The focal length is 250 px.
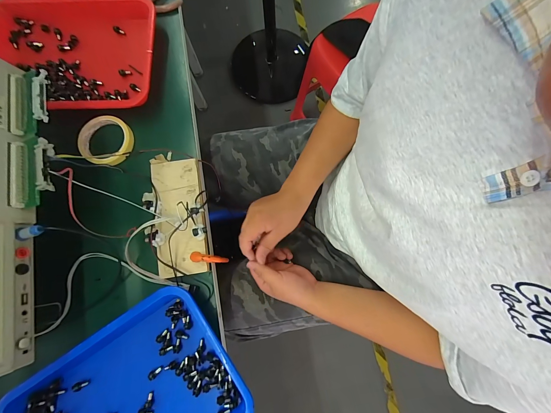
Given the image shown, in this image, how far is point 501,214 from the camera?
205 mm

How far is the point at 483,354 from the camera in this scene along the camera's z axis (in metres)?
0.248

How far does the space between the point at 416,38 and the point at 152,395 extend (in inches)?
22.56

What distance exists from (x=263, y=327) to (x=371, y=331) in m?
0.195

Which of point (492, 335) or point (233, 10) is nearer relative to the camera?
point (492, 335)

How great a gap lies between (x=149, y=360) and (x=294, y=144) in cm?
46.9

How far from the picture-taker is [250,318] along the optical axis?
0.469 m

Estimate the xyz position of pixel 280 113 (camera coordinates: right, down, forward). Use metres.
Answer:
(0.027, -0.482, 1.302)

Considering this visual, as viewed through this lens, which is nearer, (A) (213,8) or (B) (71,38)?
(B) (71,38)

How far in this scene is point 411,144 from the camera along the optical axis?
25.6 centimetres

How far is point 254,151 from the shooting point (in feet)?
1.735

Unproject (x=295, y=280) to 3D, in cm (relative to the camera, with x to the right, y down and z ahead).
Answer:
(3.4, 12.7, 42.1)

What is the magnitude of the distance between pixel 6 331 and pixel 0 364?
0.119 ft

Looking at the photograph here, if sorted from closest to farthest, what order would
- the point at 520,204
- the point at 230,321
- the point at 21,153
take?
1. the point at 520,204
2. the point at 21,153
3. the point at 230,321

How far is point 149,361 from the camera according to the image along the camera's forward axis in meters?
0.394

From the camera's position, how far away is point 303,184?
448 mm

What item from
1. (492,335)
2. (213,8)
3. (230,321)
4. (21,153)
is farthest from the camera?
(213,8)

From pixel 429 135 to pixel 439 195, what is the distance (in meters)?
0.061

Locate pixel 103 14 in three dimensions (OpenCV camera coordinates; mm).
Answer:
(-340, -381, 506)

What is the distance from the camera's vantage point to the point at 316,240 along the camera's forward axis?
52.4 centimetres

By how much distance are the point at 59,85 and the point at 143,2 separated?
0.230 meters

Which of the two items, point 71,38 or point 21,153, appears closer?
point 21,153

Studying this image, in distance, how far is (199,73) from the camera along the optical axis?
1290 mm
